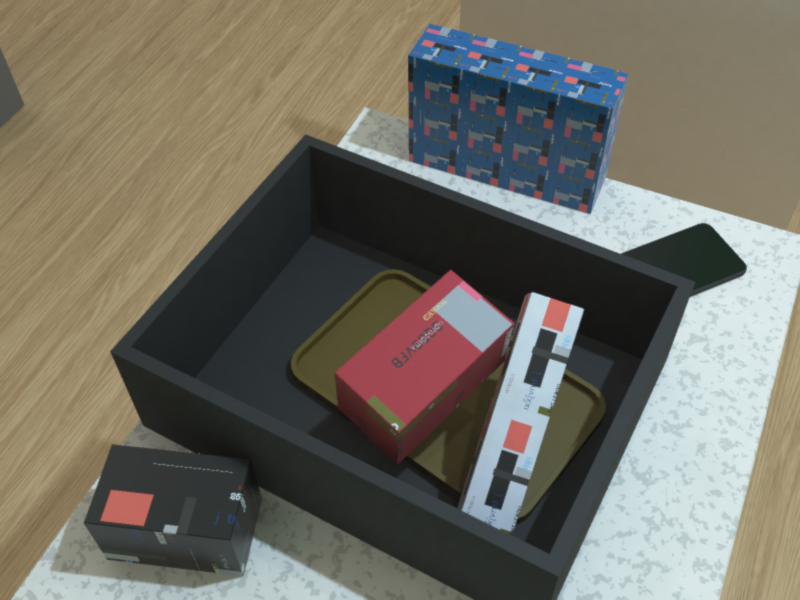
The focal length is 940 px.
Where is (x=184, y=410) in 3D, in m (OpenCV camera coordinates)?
(-0.181, 0.093, 0.790)

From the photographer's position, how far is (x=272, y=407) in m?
0.88

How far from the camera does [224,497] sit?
747 millimetres

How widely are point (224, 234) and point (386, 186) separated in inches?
6.50

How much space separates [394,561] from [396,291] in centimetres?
28.4

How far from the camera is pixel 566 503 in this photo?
81.6cm

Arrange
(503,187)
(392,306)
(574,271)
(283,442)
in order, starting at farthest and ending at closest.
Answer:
(503,187) → (392,306) → (574,271) → (283,442)

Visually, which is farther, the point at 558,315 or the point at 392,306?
the point at 392,306

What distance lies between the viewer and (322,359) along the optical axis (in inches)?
35.79

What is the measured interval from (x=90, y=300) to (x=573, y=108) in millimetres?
1249

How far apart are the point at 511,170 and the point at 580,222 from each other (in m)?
0.09

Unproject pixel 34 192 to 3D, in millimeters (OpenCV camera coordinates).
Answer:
(-803, -236, 2071)

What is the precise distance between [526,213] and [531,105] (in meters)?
0.13

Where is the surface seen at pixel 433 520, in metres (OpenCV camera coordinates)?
(0.025, 0.162, 0.694)

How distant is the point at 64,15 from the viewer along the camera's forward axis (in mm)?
2472

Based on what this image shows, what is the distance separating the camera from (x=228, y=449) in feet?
2.64

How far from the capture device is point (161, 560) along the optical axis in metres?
0.78

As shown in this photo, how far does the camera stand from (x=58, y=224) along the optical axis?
6.596 ft

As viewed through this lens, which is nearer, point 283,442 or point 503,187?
point 283,442

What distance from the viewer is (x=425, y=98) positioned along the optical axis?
1.00 meters

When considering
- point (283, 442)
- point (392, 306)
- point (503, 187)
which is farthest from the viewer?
point (503, 187)

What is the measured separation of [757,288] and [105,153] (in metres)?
1.60

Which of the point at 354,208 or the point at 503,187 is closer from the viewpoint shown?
the point at 354,208
